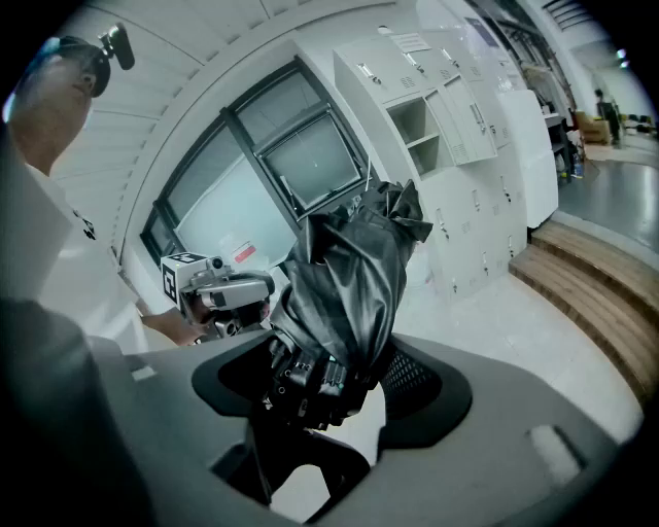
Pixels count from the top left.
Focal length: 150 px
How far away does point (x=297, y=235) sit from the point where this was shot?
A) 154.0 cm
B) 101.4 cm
A
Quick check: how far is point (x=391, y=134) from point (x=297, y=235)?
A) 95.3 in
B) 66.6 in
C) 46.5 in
C
